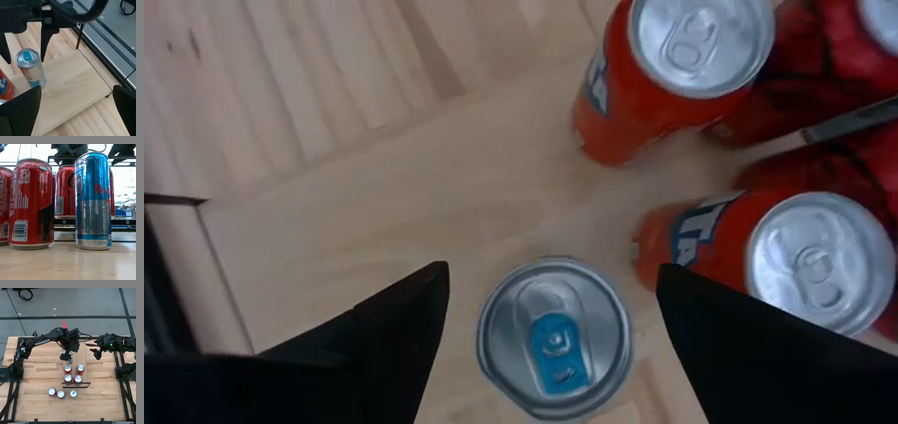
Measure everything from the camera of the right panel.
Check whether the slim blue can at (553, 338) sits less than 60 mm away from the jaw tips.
yes
